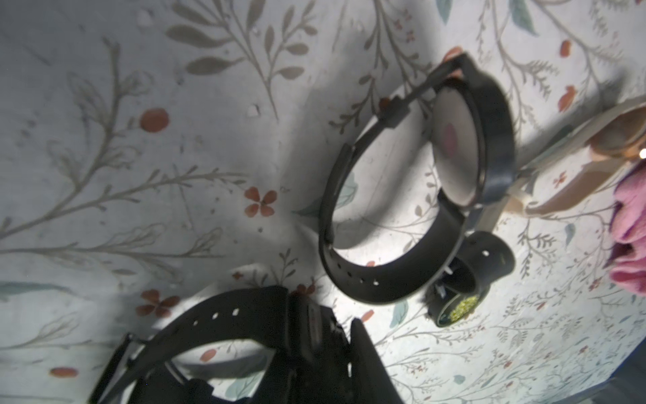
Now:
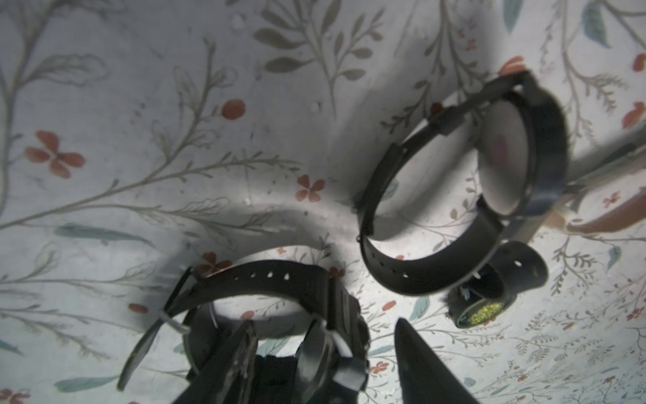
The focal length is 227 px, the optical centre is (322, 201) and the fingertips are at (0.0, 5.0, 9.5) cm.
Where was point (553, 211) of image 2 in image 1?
[511, 197]
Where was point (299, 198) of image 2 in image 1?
[249, 214]
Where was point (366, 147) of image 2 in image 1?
[317, 151]
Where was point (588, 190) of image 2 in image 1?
[539, 172]
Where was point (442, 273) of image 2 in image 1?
[412, 275]
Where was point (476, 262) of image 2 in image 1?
[444, 257]
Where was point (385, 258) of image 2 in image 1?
[353, 267]
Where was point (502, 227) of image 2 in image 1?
[464, 218]
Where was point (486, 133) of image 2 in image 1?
[437, 124]
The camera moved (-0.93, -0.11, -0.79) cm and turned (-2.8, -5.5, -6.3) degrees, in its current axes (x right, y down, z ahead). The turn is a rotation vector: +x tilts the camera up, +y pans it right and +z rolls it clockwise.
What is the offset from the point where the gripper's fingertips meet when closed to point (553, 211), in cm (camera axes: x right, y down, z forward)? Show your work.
Match in image 1: (511, 197)
Lens distortion: small
Without the rotation = (511, 197) rotated by (2.8, 5.5, 6.3) degrees = (551, 209)
Parallax in x = 551 - 553 = -2 px, too small to triangulate
Estimated depth ≈ 10.9 cm
Right of the camera = (x - centre x) · depth / focal length = (553 - 322) · 10.9 / 227 = 11.1 cm
Down from the camera = (y - centre y) · depth / focal length = (211 - 201) · 10.9 / 227 = 0.5 cm
Offset = (right, down, depth) - fingertips = (11.1, 0.5, 10.9) - (0.0, 5.0, 9.5) = (11.1, -4.5, 1.4) cm
Would closing now pinch that exact spot? no
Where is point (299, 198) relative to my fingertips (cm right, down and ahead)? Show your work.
Match in image 1: (249, 214)
Lens distortion: small
Without the rotation = (249, 214) rotated by (2.8, 5.5, 6.3) degrees = (272, 196)
Parallax in x = 272 - 299 = -27 px
Pixels from centre = 272 - 322 = -50 px
Depth = (focal length · move right - pixels from centre · move ahead) / parallax = (227 · (-0.93) - (-50) · (-0.79)) / (-27) = (-211.11 - 39.5) / (-27) = -250.61 / (-27) = 9.3 cm
Right of the camera = (x - centre x) · depth / focal length = (299 - 322) · 9.3 / 227 = -0.9 cm
Down from the camera = (y - centre y) · depth / focal length = (198 - 201) · 9.3 / 227 = -0.1 cm
Offset = (right, down, depth) - fingertips = (-0.9, -0.1, 9.3) - (0.0, 5.0, 9.5) = (-0.9, -5.1, -0.2) cm
Would closing now pinch that exact spot? no
